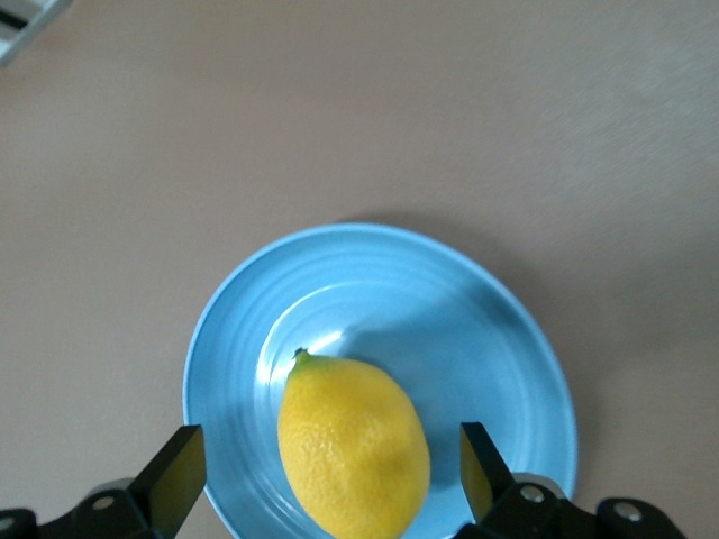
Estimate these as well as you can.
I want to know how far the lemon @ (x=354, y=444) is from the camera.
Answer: 6.6 in
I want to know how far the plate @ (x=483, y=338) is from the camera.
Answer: 7.7 in
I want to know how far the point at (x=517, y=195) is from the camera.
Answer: 7.8 in
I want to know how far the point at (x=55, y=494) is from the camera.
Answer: 12.4 in
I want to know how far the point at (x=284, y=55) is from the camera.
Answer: 8.9 in
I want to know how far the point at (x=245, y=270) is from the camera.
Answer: 8.4 in
